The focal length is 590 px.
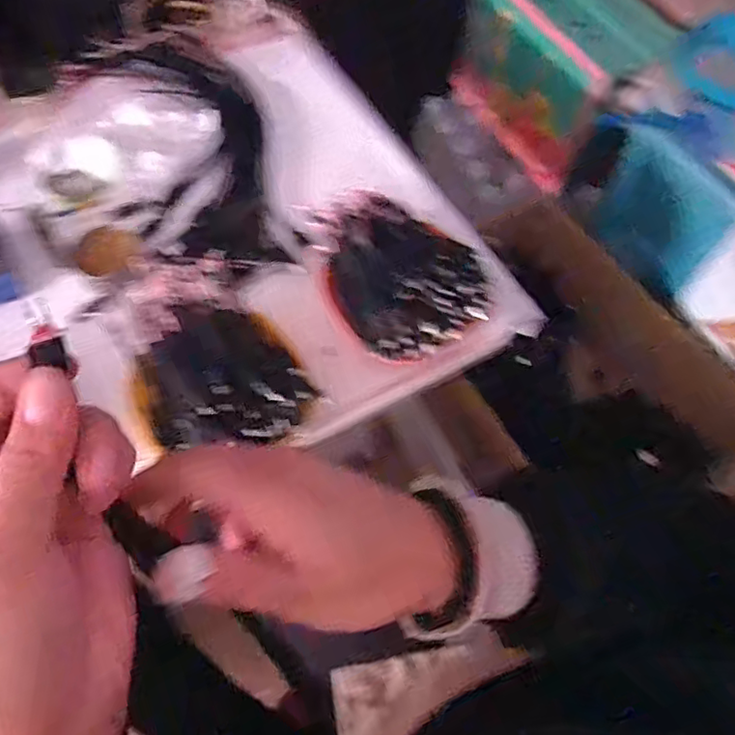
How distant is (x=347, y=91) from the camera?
67.6 cm

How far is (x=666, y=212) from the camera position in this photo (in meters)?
0.689

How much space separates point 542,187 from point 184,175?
0.632 meters

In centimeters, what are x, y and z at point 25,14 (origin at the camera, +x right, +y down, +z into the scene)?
(-40.0, -41.2, 64.5)

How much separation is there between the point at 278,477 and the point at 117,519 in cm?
6.4

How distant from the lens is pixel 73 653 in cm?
19.1

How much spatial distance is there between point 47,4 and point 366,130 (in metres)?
0.407

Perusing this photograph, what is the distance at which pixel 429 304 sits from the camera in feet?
1.628

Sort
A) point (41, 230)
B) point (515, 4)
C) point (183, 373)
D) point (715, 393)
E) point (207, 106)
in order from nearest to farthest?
1. point (183, 373)
2. point (41, 230)
3. point (207, 106)
4. point (715, 393)
5. point (515, 4)

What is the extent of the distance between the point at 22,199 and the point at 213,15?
0.327 meters

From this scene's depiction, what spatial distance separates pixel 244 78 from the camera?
679 mm

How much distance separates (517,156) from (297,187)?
21.11 inches

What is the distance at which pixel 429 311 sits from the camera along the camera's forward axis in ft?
1.631

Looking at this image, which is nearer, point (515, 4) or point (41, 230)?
point (41, 230)

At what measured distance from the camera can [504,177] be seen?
1059 millimetres

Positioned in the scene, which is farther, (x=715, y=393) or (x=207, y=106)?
(x=715, y=393)

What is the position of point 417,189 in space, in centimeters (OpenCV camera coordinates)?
(5.3, -19.1, 62.1)

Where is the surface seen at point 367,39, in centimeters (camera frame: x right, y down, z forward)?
(-0.1, -62.9, 108.2)

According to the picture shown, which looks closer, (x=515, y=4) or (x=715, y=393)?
(x=715, y=393)

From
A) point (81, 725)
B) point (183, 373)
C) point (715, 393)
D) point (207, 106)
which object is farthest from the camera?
point (715, 393)

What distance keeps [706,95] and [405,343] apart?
461mm

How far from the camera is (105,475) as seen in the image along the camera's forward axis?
0.209m

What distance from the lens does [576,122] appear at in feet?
2.832
